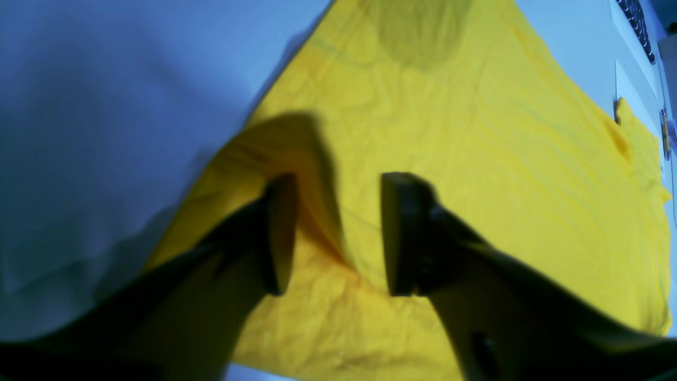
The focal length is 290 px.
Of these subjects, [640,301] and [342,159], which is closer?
[342,159]

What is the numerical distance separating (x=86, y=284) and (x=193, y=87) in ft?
0.315

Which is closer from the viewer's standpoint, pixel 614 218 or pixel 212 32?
pixel 212 32

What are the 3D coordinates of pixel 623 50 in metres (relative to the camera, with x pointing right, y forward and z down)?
(0.560, 0.564, -0.287)

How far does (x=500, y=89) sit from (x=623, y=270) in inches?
11.90

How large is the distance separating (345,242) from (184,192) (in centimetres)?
8.4

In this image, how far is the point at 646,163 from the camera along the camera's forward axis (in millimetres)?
475

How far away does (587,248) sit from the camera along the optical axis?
12.57 inches

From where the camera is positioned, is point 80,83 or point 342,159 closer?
point 80,83

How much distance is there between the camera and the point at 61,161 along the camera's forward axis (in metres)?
0.113

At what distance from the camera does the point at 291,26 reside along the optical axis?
171 mm

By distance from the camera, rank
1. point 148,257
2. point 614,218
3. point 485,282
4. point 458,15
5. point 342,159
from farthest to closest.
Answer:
point 614,218, point 458,15, point 342,159, point 148,257, point 485,282

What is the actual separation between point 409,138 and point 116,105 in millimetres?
165

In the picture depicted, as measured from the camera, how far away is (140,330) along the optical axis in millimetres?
49

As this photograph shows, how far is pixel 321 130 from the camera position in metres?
0.168

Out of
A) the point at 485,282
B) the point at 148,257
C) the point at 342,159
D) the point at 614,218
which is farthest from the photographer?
the point at 614,218

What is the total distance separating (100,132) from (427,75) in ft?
0.673

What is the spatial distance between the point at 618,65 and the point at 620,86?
0.156 feet

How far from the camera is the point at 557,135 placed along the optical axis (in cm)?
31.5

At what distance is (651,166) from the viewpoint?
487 mm

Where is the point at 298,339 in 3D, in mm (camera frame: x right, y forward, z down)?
(-23, 143, 73)

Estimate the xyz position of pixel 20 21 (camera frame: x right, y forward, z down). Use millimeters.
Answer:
(-133, 114, -71)

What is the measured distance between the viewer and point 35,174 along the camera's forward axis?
109 millimetres
